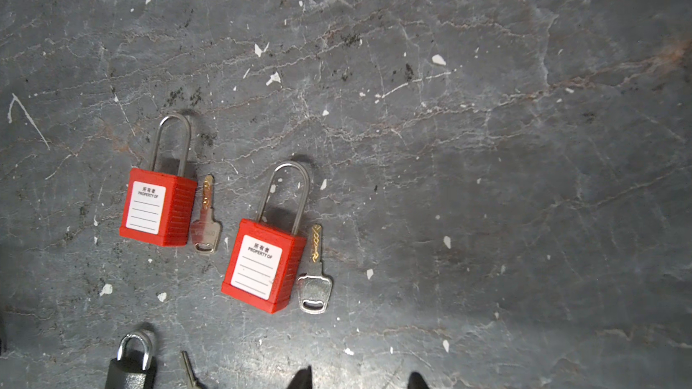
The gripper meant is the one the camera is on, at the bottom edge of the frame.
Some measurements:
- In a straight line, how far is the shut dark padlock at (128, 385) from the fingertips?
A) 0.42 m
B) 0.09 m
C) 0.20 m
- C)
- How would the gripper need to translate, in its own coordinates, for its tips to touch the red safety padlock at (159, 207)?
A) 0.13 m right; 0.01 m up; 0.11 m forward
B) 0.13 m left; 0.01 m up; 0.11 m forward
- B)
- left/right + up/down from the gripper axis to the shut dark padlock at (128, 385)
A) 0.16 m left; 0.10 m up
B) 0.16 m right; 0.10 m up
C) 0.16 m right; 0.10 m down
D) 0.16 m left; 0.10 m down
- D)
